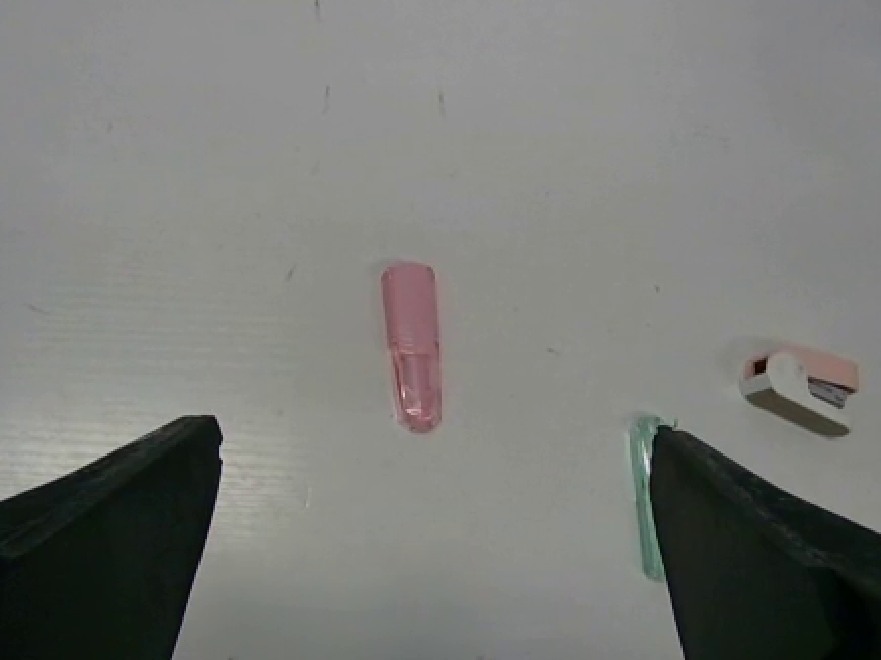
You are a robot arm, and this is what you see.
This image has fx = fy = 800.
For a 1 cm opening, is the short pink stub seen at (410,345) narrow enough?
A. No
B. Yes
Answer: A
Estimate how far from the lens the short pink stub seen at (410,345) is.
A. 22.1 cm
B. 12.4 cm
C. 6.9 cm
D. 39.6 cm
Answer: D
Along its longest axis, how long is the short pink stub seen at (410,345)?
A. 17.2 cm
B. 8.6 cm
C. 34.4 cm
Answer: B
